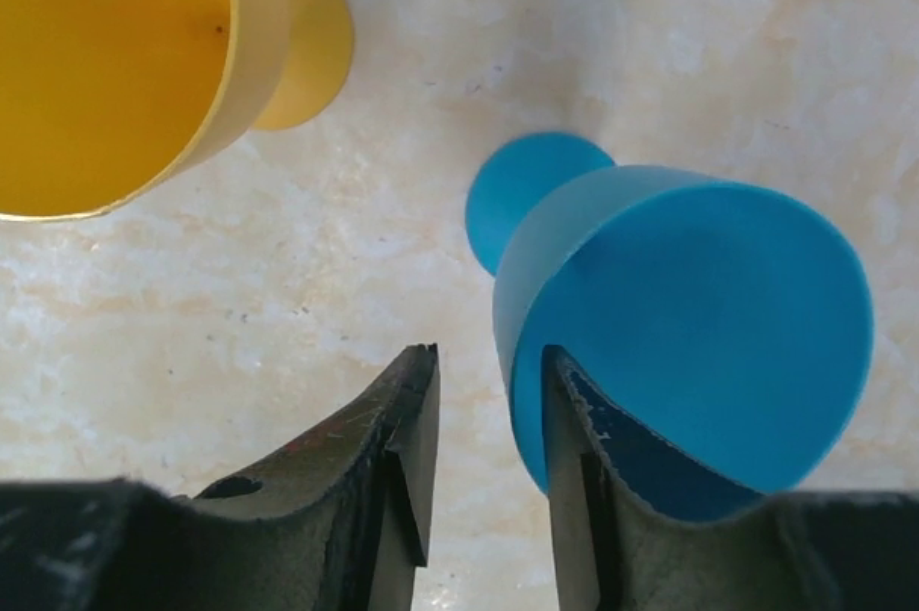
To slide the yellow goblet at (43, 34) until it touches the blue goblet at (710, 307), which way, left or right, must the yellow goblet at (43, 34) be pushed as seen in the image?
Right.
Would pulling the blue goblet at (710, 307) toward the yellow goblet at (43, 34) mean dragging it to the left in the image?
Yes.
